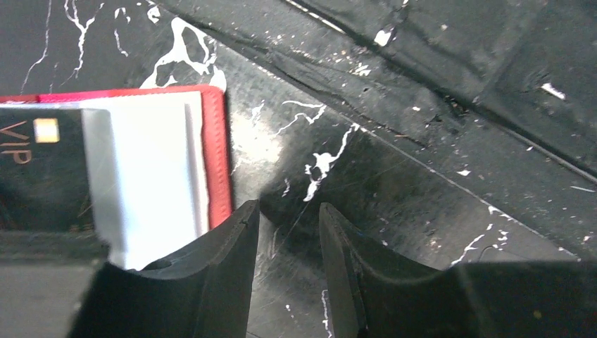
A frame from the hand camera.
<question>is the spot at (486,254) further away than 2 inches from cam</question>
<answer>yes</answer>
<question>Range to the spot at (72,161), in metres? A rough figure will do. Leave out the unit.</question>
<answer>0.15</answer>
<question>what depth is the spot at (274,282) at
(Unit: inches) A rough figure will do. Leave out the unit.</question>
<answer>6</answer>
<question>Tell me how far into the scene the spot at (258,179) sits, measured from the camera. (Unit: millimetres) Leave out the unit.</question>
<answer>154</answer>
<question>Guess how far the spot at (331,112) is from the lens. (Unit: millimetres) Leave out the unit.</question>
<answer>143</answer>
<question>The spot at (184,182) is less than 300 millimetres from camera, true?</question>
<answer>yes</answer>
